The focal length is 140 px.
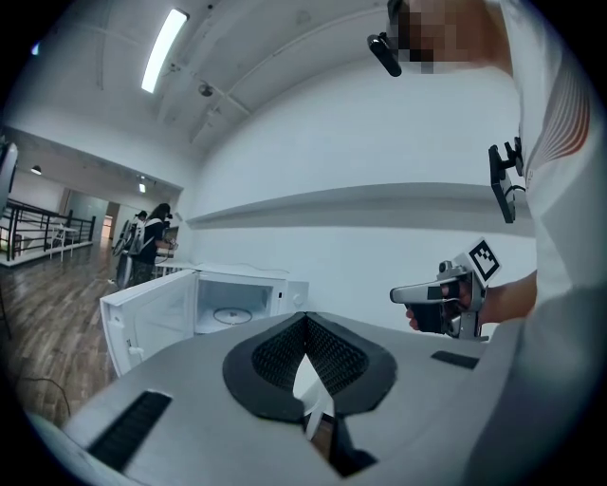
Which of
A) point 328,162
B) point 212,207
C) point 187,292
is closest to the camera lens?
point 187,292

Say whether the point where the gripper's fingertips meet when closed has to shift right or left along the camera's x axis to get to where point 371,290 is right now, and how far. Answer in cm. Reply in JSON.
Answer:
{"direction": "right", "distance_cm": 32.7}

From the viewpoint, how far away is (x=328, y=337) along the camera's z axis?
74 mm

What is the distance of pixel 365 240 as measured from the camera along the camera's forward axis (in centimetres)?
72.3

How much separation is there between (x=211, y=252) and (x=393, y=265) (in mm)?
1963

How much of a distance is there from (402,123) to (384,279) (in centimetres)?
83.1

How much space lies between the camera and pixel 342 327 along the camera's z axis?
75 millimetres

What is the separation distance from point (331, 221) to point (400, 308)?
0.60 meters

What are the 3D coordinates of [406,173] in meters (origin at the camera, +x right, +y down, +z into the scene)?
(0.449, -0.296, 0.522)

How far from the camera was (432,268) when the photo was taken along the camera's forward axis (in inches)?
20.71

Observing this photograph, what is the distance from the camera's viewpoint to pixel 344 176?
2.242 ft

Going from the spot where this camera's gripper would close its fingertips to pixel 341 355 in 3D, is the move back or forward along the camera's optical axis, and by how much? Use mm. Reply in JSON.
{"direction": "back", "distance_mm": 47}

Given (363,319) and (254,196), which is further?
(254,196)

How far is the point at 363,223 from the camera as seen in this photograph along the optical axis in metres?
0.74

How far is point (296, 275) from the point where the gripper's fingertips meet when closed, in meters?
0.83

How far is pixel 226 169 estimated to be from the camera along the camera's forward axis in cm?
160.7

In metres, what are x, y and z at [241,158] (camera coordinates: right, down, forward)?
(-0.713, -0.914, 1.412)

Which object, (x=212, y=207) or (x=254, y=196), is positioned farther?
(x=212, y=207)

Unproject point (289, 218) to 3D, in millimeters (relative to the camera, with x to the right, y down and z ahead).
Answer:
(-110, -156, 1038)

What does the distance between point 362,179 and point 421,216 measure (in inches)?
13.59

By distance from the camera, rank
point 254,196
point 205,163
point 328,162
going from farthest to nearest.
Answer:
1. point 205,163
2. point 254,196
3. point 328,162

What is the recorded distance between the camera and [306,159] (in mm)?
852

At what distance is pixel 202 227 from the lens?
2.06m

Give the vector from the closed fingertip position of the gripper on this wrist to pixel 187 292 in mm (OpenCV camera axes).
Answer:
(-358, 105, 233)

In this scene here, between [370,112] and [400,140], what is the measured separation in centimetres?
31.4

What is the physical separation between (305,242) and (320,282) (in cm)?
27.0

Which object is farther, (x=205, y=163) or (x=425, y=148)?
(x=205, y=163)
